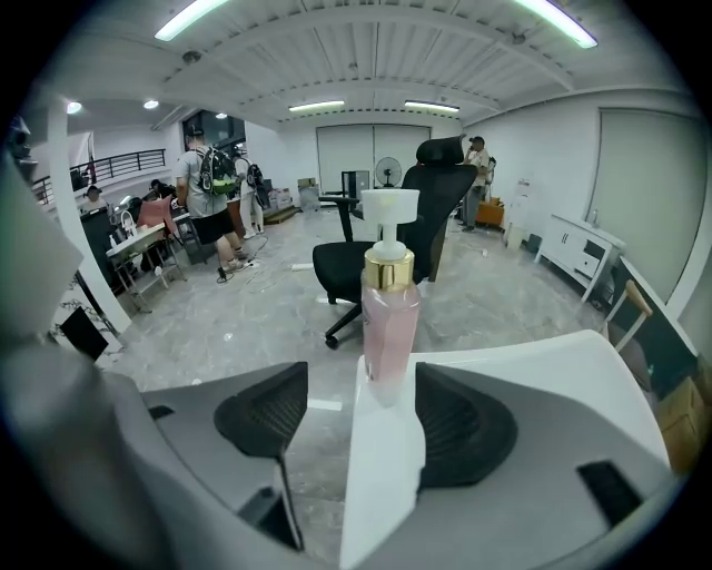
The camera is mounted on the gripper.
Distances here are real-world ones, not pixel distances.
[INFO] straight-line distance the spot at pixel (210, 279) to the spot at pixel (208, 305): 21.9 inches
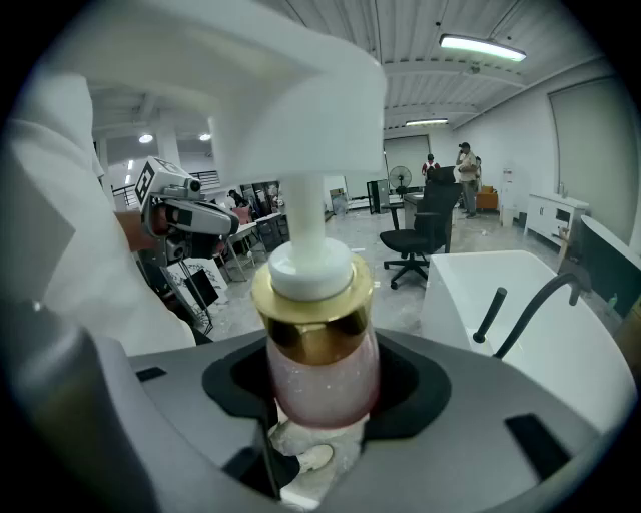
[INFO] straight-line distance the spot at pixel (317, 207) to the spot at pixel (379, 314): 52.5 inches
